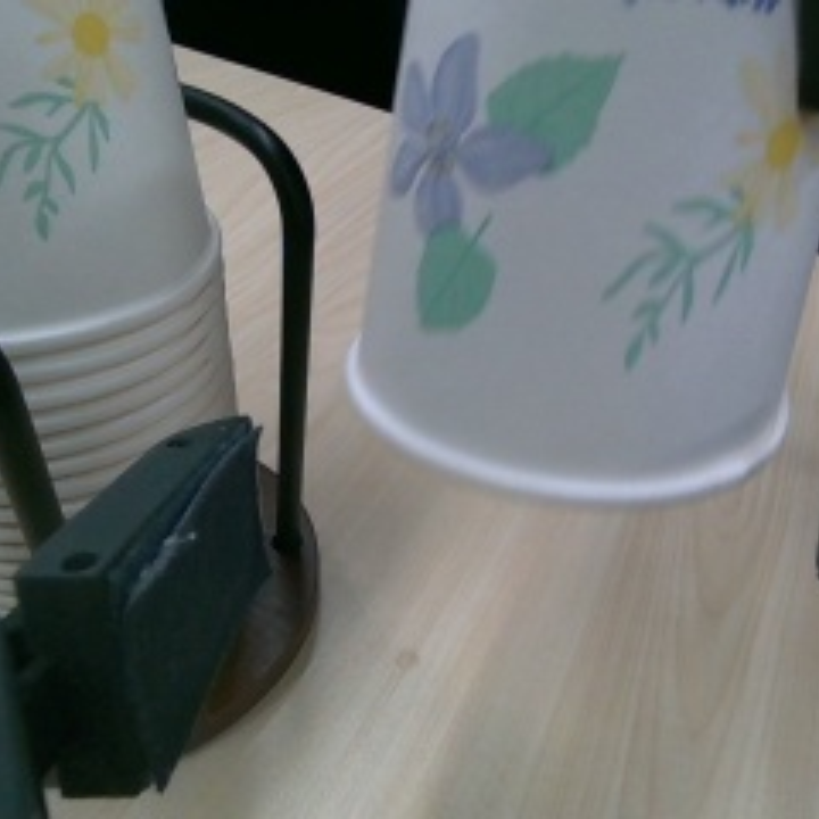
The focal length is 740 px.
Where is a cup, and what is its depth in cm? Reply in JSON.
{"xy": [609, 185], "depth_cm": 8.0}
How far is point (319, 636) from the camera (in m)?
0.21
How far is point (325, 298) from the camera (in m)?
0.34
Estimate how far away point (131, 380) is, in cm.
12.9
